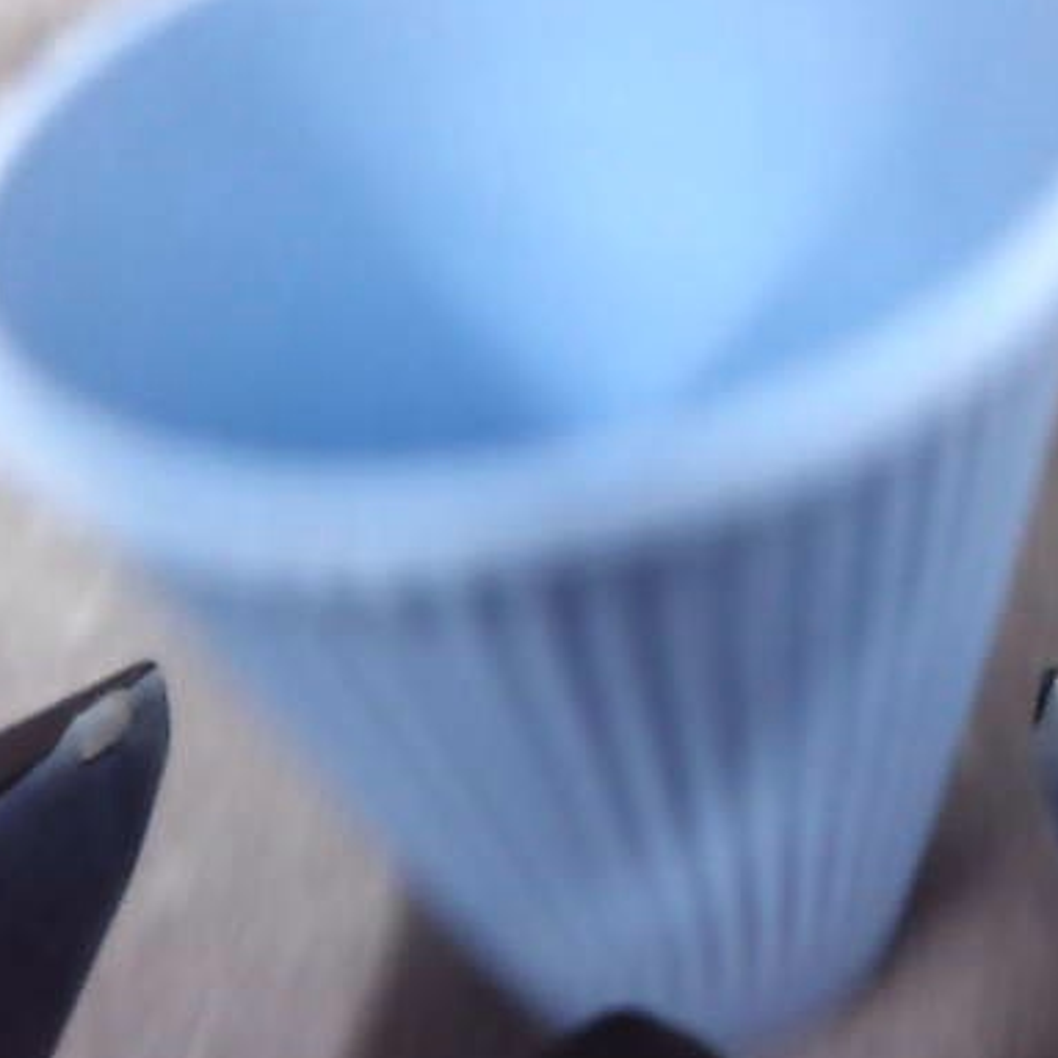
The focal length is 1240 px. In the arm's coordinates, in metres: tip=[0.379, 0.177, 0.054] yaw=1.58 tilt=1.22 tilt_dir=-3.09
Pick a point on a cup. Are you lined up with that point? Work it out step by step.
Cup: pixel (562, 407)
Where the gripper would land, going straight down: (641, 886)
Offset right in the image ≈ -0.004 m
Offset up in the image ≈ 0.031 m
Image right, in the arm's axes = (cos(yaw), sin(yaw)) = (cos(1.58), sin(1.58)) = (-0.009, 1.000)
Image up, in the arm's axes = (-sin(yaw), cos(yaw)) = (-1.000, -0.009)
Move = offset right × image right + offset up × image up = -0.004 × (-0.009, 1.000) + 0.031 × (-1.000, -0.009) = (-0.031, -0.004) m
Target = tip + move = (0.379, 0.177) + (-0.031, -0.004) = (0.348, 0.173) m
Length of the move = √((-0.031)² + (-0.004)²) = 0.031 m
Lined up (within 0.02 m)? 0.031 ≥ 0.02, so no
